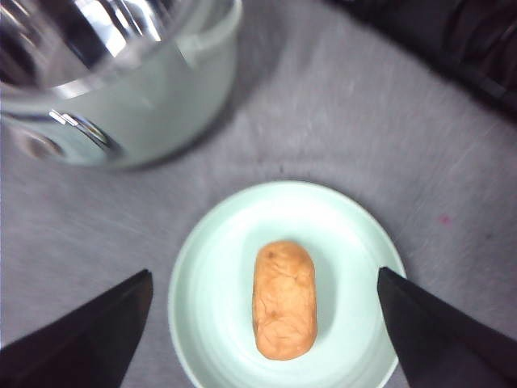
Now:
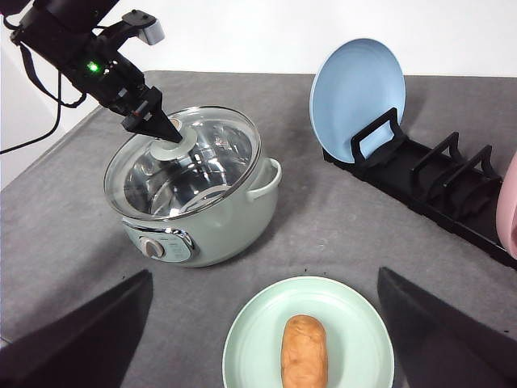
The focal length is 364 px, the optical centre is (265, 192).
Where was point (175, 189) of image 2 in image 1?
[72, 42]
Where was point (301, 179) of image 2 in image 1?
[272, 25]
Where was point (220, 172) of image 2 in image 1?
[144, 13]
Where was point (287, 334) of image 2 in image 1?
[262, 274]
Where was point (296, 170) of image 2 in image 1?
[263, 7]
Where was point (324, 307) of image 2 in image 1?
[309, 224]
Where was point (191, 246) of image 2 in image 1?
[103, 143]
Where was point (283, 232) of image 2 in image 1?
[247, 111]
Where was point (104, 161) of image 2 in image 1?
out of view
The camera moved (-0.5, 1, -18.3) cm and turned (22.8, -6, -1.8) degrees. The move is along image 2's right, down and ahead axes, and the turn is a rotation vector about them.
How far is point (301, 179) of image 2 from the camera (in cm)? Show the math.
In image 1: (272, 25)
Lens distortion: small
Corrected for the turn = (272, 25) rotated by (-22.8, 6, 1.8) degrees = (311, 181)
Disparity in x = 311 − 301 = 10 px
Pixels from centre = 311 − 265 = 46 px
Depth = (focal length × move right − pixels from centre × move ahead) / disparity = (364 × (-0.5) − 46 × (-18.3)) / 10 = (-182 − (-841.8)) / 10 = 659.8 / 10 = 66.0 cm
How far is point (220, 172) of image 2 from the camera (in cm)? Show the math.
In image 1: (144, 13)
Lens distortion: small
Corrected for the turn = (144, 13) rotated by (-22.8, 6, 1.8) degrees = (198, 170)
Disparity in x = 198 − 220 = -22 px
Pixels from centre = 198 − 265 = -67 px
Depth = (focal length × move right − pixels from centre × move ahead) / disparity = (364 × (-0.5) − (-67) × (-18.3)) / (-22) = (-182 − 1226.1) / (-22) = -1408.1 / (-22) = 64.0 cm
